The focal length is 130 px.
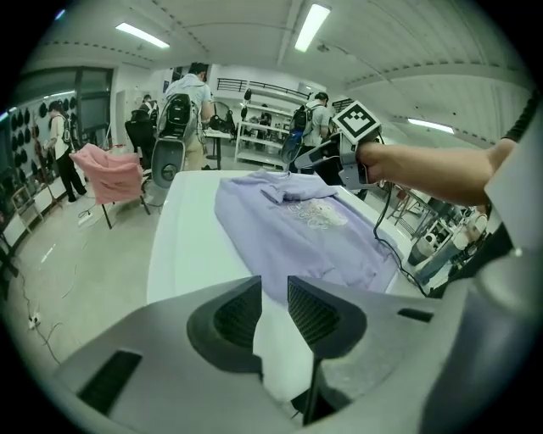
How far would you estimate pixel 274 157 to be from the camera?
3662 millimetres

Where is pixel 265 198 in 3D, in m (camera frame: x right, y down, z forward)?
(-0.022, -0.044, 0.365)

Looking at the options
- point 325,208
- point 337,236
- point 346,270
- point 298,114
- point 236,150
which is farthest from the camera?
point 236,150

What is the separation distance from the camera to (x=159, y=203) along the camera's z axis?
1.294 m

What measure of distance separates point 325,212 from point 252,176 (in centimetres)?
27.3

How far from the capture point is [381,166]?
19.0 centimetres

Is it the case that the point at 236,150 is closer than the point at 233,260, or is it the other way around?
the point at 233,260

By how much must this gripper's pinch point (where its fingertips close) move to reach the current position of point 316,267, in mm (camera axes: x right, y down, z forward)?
(52, 22, 58)

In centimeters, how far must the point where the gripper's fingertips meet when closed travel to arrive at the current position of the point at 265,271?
9.4

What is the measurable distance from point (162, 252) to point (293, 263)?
21.7 centimetres

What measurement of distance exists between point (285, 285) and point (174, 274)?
16.7 cm

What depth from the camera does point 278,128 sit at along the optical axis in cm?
283.6

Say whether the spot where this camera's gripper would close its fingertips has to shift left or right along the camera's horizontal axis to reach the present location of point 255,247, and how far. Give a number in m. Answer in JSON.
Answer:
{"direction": "left", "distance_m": 0.040}

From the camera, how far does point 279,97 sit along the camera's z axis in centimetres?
245.9

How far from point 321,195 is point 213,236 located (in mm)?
391

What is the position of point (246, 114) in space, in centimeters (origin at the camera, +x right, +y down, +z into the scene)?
(-62.8, -231.6, 247.6)

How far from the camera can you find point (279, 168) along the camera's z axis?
3332 millimetres

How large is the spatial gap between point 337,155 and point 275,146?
125.80 inches

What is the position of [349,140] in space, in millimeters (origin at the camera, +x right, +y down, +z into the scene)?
(132, -128, 185)

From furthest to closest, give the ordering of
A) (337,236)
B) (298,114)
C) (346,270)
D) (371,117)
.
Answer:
1. (298,114)
2. (337,236)
3. (346,270)
4. (371,117)

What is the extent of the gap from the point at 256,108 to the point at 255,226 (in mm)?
3311

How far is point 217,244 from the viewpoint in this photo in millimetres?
213

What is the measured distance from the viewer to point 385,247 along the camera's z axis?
0.310m

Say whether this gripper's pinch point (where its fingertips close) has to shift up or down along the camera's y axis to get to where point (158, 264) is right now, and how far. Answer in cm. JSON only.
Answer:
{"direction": "down", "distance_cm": 2.4}

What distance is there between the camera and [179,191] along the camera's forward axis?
1.013 feet

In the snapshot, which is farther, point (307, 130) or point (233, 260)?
point (307, 130)

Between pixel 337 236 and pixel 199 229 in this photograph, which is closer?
pixel 199 229
